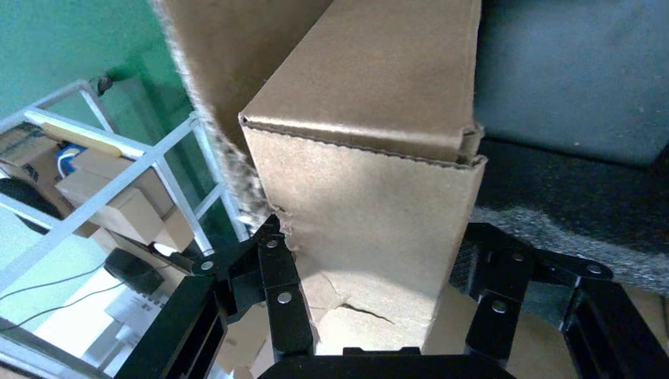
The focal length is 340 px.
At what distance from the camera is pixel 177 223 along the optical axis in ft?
4.231

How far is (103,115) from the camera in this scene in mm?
1626

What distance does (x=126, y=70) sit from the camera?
1.545m

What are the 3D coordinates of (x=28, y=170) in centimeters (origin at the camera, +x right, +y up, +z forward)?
(-109.0, 8.1, 120.9)

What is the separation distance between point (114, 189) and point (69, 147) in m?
0.440

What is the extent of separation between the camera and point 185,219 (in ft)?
4.368

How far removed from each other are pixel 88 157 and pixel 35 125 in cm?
35.1

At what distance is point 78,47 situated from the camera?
157.5cm

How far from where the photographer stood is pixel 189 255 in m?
1.559

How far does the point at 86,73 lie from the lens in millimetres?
1696

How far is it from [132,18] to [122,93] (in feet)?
1.634

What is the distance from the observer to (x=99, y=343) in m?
2.043

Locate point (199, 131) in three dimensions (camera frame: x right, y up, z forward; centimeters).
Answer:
(-50.5, 23.2, 127.6)

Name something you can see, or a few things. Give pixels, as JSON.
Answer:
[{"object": "small cardboard box", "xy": [371, 181]}]

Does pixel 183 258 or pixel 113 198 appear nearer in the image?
pixel 113 198

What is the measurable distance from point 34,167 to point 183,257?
0.638 meters

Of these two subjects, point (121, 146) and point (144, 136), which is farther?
point (144, 136)
